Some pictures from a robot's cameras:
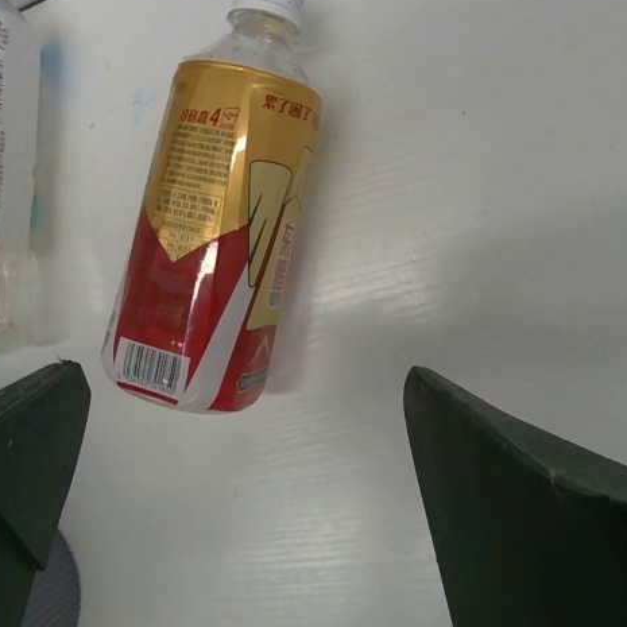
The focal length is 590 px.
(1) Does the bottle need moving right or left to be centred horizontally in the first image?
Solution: right
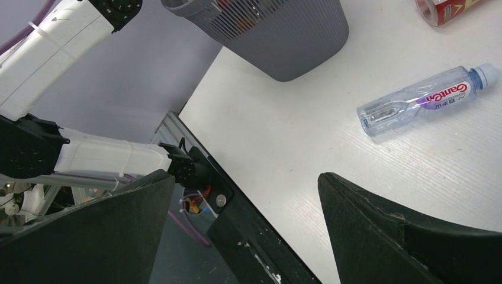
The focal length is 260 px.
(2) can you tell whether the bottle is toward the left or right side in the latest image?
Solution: right
